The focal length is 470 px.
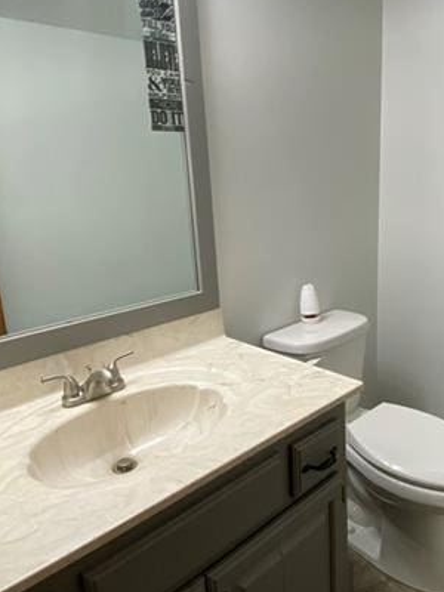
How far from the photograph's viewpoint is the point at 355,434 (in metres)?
1.50

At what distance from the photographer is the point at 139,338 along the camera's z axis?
52.0 inches

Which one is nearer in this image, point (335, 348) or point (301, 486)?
point (301, 486)

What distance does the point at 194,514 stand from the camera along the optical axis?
84cm

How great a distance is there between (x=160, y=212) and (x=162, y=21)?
51 cm

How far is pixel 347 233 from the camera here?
6.18 ft

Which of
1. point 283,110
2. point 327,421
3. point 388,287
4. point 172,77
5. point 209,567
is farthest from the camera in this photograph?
point 388,287

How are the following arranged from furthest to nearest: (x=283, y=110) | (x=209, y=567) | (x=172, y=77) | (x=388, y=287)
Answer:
(x=388, y=287), (x=283, y=110), (x=172, y=77), (x=209, y=567)

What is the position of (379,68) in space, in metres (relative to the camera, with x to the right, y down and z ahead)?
(0.66, -0.94, 1.86)

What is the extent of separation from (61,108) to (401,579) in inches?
69.2

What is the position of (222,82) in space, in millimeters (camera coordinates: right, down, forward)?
(9, -646, 1402)

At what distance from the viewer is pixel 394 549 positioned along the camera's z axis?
1533 millimetres

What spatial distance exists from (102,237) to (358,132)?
115 centimetres

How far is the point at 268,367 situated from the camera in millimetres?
1231

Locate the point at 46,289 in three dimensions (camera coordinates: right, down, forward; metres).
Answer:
(-0.43, -0.02, 1.20)

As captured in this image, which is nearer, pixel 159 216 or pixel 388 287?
pixel 159 216

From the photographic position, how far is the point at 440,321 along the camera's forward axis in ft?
6.23

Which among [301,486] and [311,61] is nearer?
[301,486]

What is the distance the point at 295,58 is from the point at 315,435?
124 cm

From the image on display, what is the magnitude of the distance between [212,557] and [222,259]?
0.86 meters

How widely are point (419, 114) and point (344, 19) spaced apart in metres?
0.46

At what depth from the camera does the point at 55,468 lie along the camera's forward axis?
1027 millimetres

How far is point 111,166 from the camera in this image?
4.25 feet
